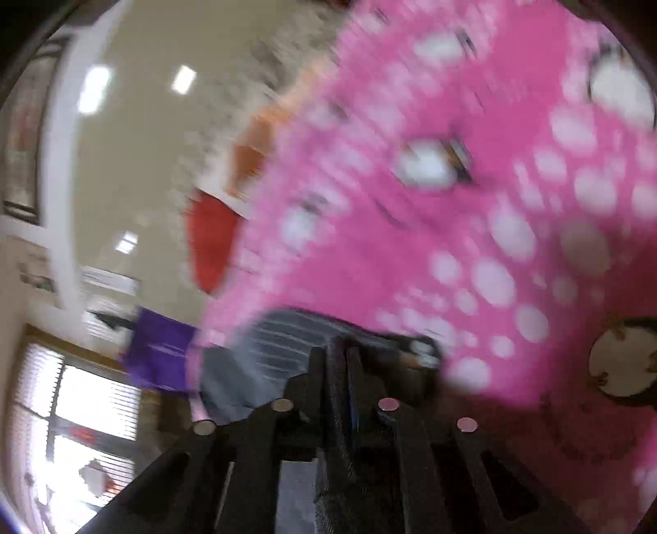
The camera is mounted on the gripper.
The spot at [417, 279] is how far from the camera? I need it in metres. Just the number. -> 0.128
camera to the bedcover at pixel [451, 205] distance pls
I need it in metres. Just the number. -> 0.118
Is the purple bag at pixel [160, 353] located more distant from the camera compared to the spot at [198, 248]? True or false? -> False.
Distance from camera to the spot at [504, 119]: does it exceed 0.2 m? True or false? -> False.
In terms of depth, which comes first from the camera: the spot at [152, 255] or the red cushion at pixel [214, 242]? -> red cushion at pixel [214, 242]
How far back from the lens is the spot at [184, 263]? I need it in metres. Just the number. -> 1.094
